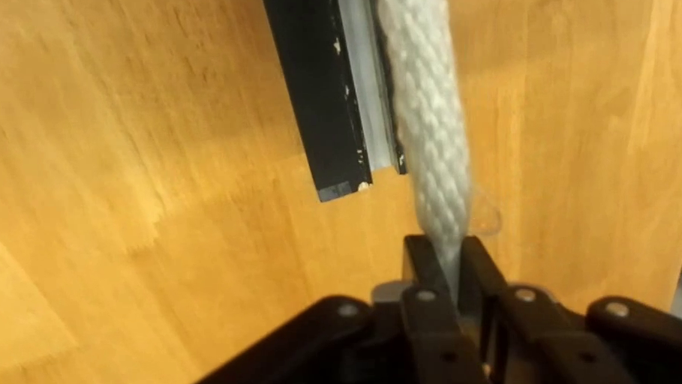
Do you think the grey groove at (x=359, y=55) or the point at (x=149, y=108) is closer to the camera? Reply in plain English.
I'd say the grey groove at (x=359, y=55).
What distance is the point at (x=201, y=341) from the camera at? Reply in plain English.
37 centimetres.
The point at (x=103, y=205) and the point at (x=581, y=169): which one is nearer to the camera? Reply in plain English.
The point at (x=103, y=205) is in front.
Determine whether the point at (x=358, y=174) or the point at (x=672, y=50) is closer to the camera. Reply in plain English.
The point at (x=358, y=174), by the look of it.
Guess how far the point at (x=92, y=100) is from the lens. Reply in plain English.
Somewhere near 27 centimetres.
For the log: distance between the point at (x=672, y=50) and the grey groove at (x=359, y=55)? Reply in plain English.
It comes to 22 centimetres.
